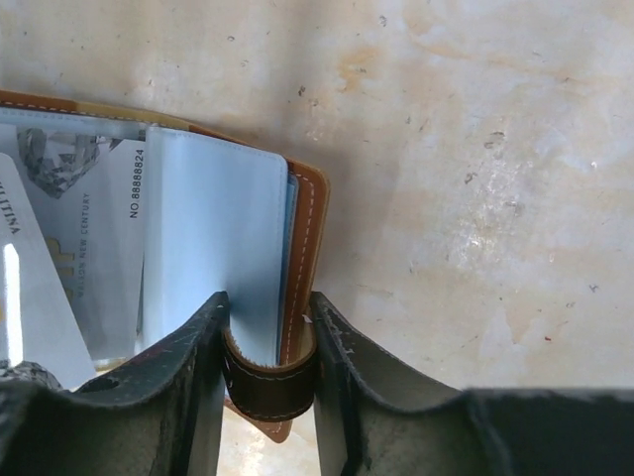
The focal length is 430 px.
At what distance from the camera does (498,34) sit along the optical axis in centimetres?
12.9

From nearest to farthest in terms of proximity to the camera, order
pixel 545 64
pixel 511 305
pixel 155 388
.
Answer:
pixel 155 388, pixel 545 64, pixel 511 305

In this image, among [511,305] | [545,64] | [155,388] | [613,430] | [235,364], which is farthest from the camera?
[511,305]

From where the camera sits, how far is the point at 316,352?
0.352 feet

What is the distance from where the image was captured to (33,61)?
146 millimetres

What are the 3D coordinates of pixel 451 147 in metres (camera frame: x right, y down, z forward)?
(0.042, -0.029, 0.140)

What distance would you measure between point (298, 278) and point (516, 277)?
0.08m

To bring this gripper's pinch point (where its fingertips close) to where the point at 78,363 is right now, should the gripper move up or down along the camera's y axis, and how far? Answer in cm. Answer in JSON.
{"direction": "down", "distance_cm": 2.1}

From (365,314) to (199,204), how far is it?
0.236 ft

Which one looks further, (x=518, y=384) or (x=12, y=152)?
(x=518, y=384)

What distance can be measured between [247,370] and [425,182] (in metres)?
0.08

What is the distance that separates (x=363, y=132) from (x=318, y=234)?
42 mm

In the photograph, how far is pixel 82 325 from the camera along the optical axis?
0.15m

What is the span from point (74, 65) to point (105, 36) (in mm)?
16

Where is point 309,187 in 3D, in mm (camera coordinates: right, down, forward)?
(-2, -13, 115)

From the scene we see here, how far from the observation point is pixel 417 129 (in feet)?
0.46

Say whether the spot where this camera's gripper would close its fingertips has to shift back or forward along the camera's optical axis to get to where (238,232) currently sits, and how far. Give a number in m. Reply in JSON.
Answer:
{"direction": "back", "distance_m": 0.021}

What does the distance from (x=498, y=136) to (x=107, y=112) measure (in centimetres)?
12.5

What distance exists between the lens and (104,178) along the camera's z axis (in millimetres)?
135

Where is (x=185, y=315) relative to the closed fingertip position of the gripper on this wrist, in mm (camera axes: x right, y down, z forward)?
(-30, 6, 1)

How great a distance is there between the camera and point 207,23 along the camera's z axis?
13.7 cm

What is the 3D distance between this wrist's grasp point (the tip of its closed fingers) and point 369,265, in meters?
0.04

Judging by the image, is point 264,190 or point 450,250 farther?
point 450,250

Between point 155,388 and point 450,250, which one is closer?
point 155,388

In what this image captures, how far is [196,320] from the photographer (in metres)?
0.11

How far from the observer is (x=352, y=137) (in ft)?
0.47

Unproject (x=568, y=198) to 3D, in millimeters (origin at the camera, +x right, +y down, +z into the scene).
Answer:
(78, -12, 140)
